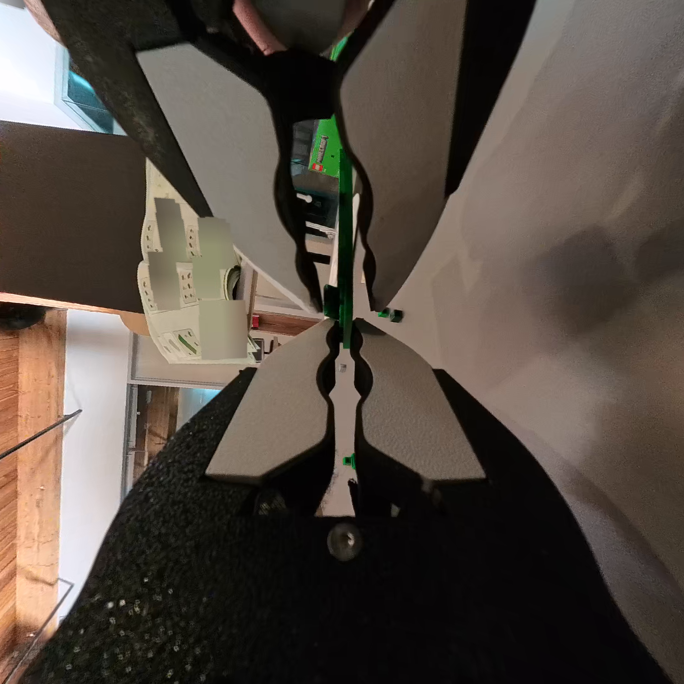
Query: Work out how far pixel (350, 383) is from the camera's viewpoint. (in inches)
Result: 15.3
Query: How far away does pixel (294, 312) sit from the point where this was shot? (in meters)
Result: 3.869
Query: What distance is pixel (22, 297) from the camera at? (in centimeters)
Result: 211.3
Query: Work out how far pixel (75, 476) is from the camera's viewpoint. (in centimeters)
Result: 356.0
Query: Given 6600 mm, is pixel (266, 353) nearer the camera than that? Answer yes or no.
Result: Yes.
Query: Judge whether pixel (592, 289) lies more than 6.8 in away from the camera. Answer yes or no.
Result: No.
